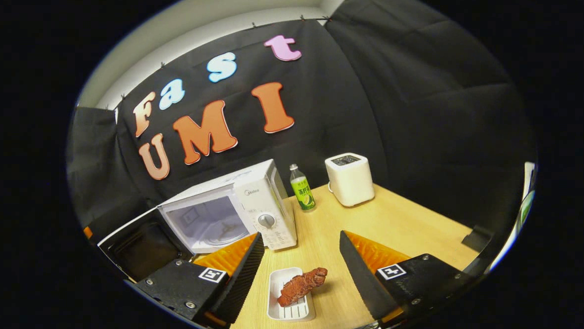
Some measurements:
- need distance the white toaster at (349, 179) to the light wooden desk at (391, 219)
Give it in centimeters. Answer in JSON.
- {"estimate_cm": 20.2}
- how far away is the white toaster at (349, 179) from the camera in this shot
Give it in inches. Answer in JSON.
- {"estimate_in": 19.2}
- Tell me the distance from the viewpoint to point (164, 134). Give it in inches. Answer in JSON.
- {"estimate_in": 30.7}
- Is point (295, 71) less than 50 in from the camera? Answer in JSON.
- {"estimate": true}
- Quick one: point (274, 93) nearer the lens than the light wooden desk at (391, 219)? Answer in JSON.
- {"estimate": false}
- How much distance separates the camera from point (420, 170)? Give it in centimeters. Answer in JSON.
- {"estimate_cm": 66.3}
